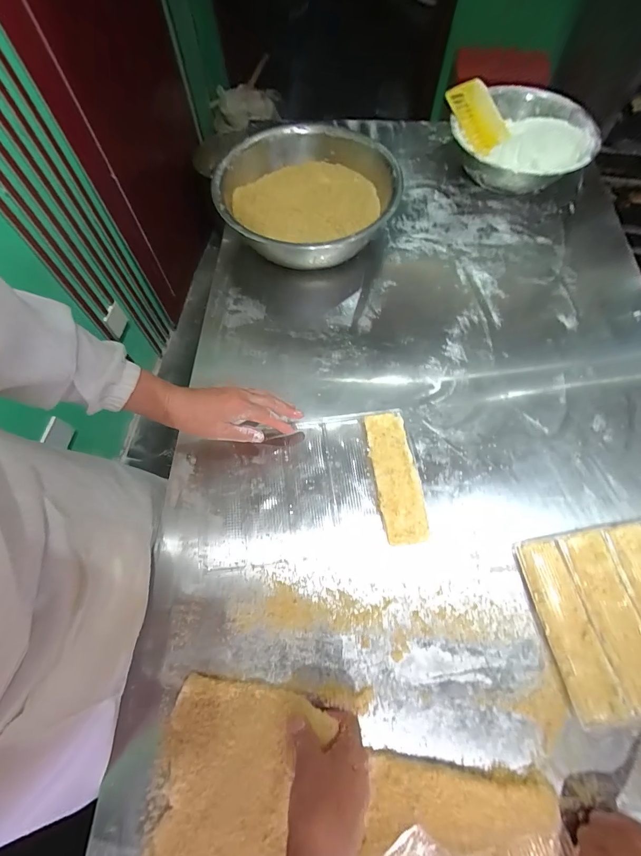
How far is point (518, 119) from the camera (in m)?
0.683
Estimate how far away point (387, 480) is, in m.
0.495
